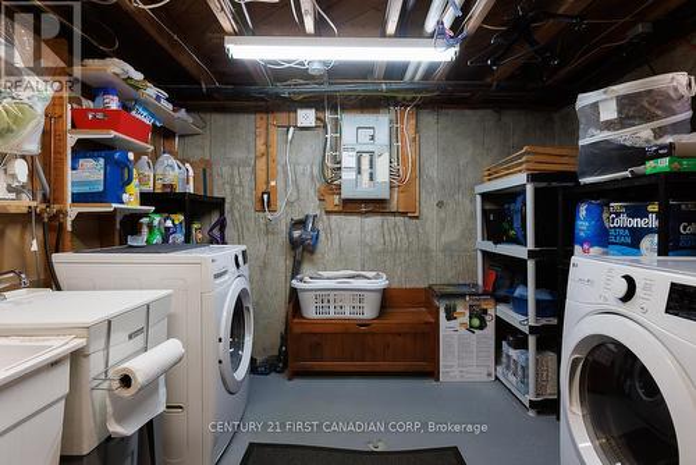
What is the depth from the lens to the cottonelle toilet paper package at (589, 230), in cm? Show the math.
Edge pixels: (592, 200), (590, 254)
Physical size across the line of sight ≈ 26.4 cm
Size in the image = √((592 − 590)² + (254 − 200)²) = 54 px
Focal length ≈ 370 px
Distance = focal length × physical size / size in the image = 370 × 26.4 / 54 = 180.9 cm
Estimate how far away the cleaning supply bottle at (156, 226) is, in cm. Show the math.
Edge pixels: (157, 213), (154, 244)
Physical size across the line of sight ≈ 19.3 cm
Size in the image = √((157 − 154)² + (244 − 213)²) = 31 px
Distance = focal length × physical size / size in the image = 370 × 19.3 / 31 = 230.4 cm
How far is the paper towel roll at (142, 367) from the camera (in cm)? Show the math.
Edge pixels: (110, 389), (183, 345)
Physical size across the line of sight ≈ 24.3 cm
Size in the image = √((183 − 110)² + (389 − 345)²) = 85 px
Distance = focal length × physical size / size in the image = 370 × 24.3 / 85 = 105.8 cm
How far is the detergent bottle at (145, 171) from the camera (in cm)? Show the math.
Edge pixels: (144, 155), (145, 191)
Physical size across the line of sight ≈ 22.2 cm
Size in the image = √((145 − 144)² + (191 − 155)²) = 36 px
Distance = focal length × physical size / size in the image = 370 × 22.2 / 36 = 228.2 cm
